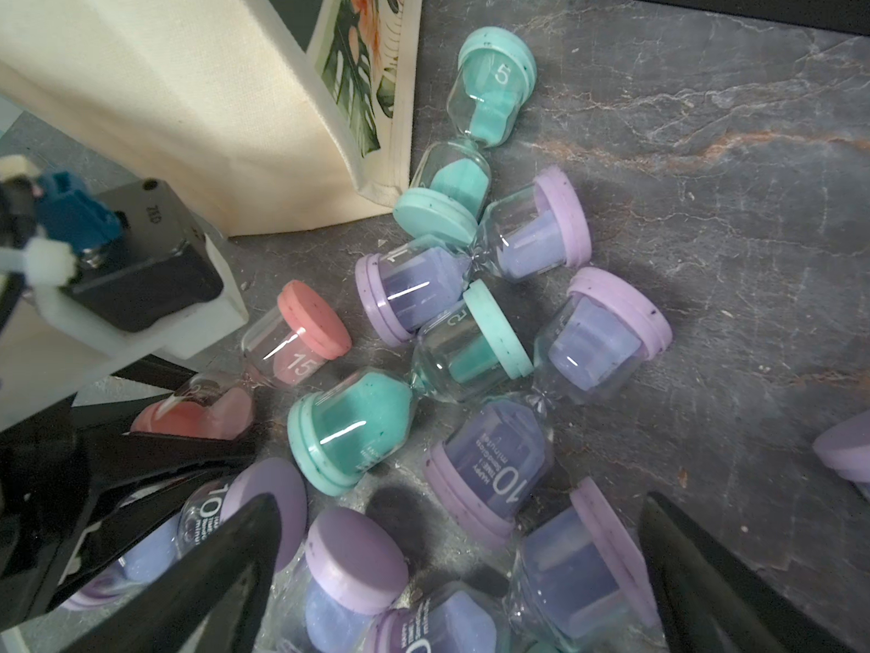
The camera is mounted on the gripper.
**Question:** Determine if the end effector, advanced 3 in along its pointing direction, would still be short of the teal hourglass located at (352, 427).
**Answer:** No.

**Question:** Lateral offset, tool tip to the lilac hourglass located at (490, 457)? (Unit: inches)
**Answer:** right 0.4

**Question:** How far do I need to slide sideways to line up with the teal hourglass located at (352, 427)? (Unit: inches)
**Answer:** left 1.8

